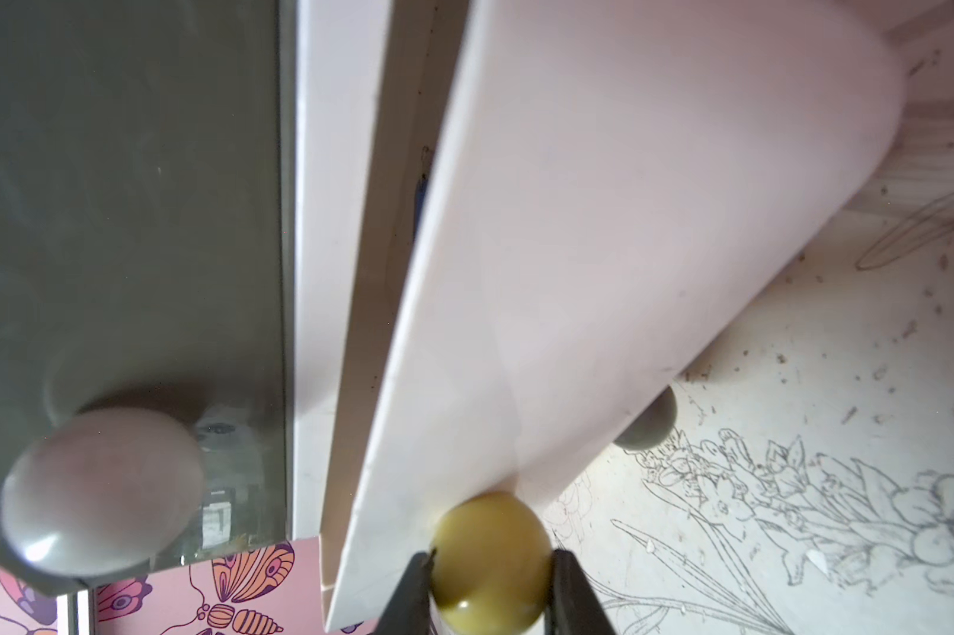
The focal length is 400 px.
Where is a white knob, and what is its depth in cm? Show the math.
Location: (100, 490)
Endpoints: (58, 427), (148, 560)
Apparent size = sqrt((148 - 58)**2 + (560 - 427)**2) = 161 px
Actual size ~ 2.8 cm
Distance from the camera = focal length * actual size / apparent size = 400 * 2.8 / 161 = 7.0 cm
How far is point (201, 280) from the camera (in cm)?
6.5
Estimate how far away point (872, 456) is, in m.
0.115
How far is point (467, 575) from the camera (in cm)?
8.5
